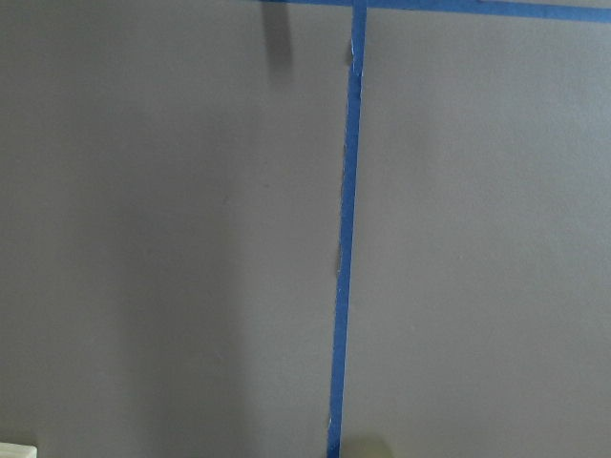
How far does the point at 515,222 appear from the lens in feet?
1.109

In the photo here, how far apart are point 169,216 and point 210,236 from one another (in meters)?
0.034

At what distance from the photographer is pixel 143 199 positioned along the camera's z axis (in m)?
0.331

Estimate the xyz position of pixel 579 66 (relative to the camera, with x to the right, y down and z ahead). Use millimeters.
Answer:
(204, -121, 329)

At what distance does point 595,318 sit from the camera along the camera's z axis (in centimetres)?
34.6

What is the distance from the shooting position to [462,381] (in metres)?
0.348

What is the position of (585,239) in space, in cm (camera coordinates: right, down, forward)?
(21.6, 1.0, 34.0)

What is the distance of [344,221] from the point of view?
335mm

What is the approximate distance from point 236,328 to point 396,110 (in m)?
0.206

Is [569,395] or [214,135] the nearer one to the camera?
[214,135]

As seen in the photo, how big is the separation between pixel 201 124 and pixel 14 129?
0.451 feet

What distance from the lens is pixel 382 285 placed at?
1.116 ft

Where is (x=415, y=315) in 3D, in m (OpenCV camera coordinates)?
(0.085, 0.068, 0.343)

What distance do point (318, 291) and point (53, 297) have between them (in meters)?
0.201

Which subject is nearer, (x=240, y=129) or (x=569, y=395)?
(x=240, y=129)

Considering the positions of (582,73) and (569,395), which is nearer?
(582,73)

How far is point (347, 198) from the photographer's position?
0.334 metres

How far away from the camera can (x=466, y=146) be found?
33.2cm

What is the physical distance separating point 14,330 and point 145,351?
0.101 metres

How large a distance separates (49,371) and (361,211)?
0.888ft

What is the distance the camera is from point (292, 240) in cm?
33.6
